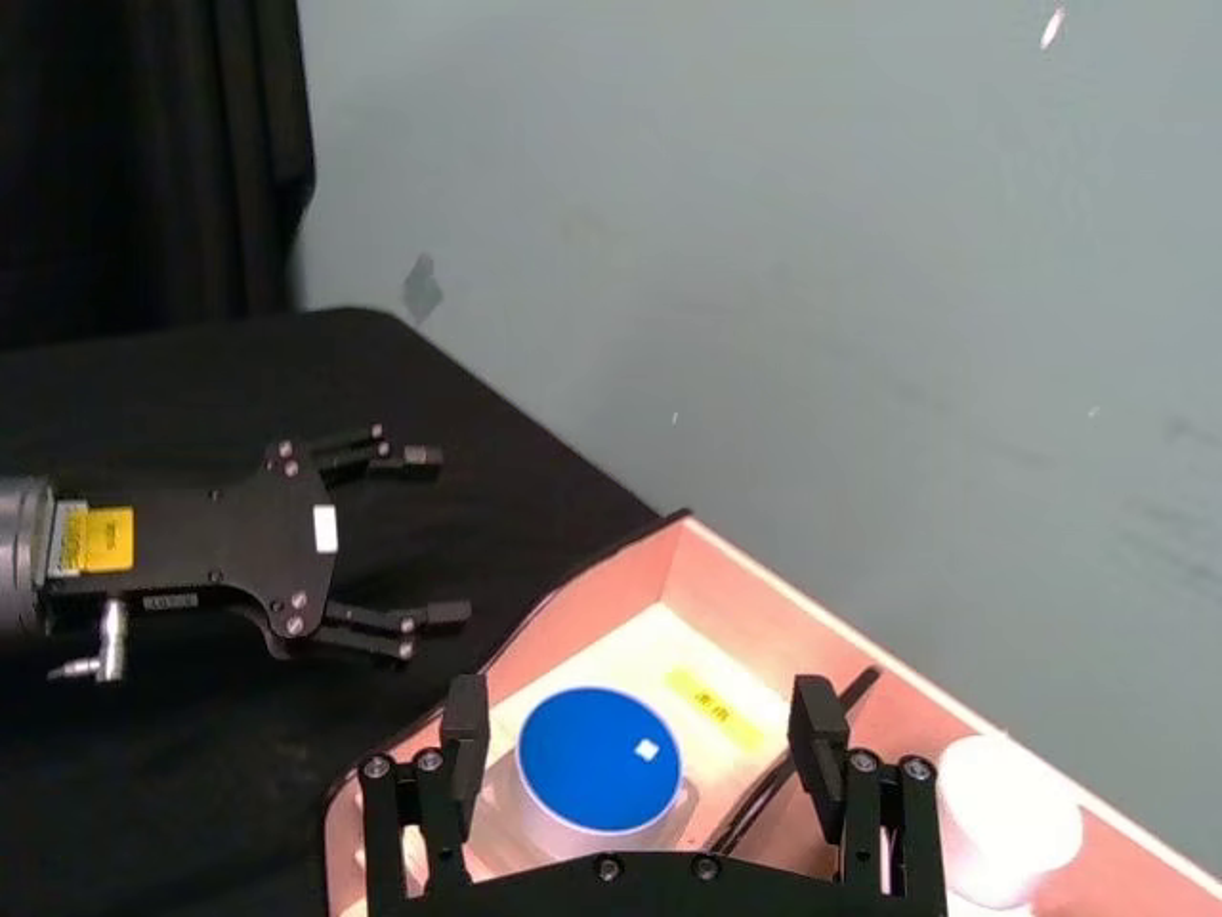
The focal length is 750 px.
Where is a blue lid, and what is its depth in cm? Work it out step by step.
Location: (596, 753)
Opposite edges: (520, 759), (680, 759)
Apparent size = 680 - 520 = 160 px
True size ~ 5.0 cm
Depth = focal length * true size / apparent size = 750 * 5.0 / 160 = 23.4 cm
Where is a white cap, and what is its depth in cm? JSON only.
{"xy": [1003, 822], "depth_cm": 18.4}
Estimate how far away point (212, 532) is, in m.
0.285
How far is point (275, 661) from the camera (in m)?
0.409
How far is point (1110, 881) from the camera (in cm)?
26.1
